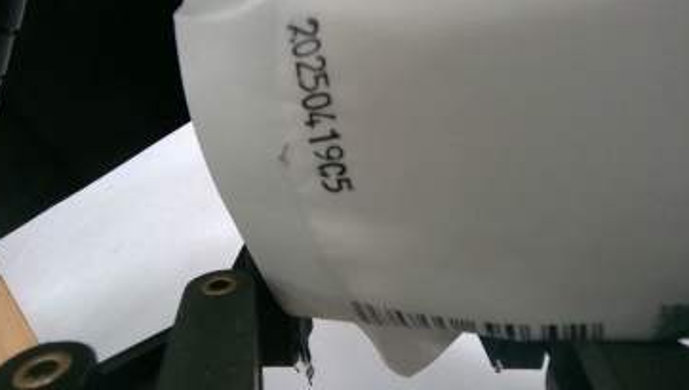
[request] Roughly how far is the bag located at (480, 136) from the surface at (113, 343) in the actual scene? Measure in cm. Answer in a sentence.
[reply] Between the bag located at (480, 136) and the surface at (113, 343), the distance is 24.8 centimetres.
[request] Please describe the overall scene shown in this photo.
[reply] A pale, smooth object, possibly a plastic package, fills much of the view and bears a printed code and a barcode. Dark mechanical parts with metal rings appear along the lower edge. Behind them are a white, sheet-like surface and a very dark area.
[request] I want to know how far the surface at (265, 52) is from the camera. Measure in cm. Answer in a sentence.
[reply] In camera coordinates, the surface at (265, 52) has a depth of 5.8 centimetres.
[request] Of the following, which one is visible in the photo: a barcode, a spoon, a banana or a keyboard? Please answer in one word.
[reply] Barcode
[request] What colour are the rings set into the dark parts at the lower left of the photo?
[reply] Brass or gold
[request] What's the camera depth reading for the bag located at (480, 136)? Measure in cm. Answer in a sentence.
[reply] The bag located at (480, 136) has a depth from the camera of 5.3 centimetres.
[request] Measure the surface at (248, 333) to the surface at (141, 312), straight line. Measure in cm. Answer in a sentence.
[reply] The segment joining the surface at (248, 333) and the surface at (141, 312) has a length of 21.3 centimetres.
